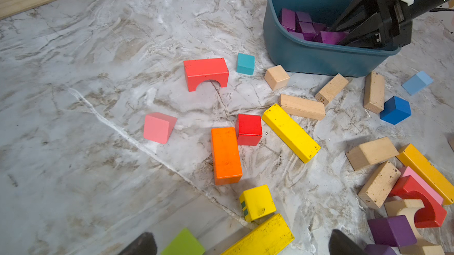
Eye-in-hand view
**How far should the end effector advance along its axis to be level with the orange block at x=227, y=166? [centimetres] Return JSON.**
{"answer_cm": 9.2}

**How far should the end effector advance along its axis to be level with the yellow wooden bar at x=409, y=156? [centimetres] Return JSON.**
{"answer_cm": 16.6}

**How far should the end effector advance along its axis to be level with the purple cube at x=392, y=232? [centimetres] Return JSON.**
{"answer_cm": 6.9}

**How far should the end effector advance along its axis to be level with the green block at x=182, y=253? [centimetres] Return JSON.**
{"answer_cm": 3.8}

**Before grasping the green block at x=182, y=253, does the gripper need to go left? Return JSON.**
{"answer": true}

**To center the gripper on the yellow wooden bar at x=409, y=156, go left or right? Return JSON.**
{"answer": "right"}

